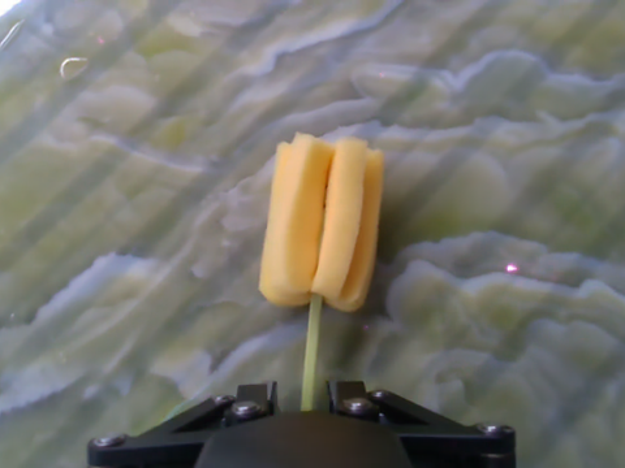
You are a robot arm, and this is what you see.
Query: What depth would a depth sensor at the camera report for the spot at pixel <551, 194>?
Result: ~11.4 inches
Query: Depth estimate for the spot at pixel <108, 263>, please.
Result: ~11.0 inches
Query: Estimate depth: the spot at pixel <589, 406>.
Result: ~10.8 inches
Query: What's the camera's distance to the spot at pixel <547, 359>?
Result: ~10.9 inches
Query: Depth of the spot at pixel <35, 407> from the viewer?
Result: ~10.6 inches
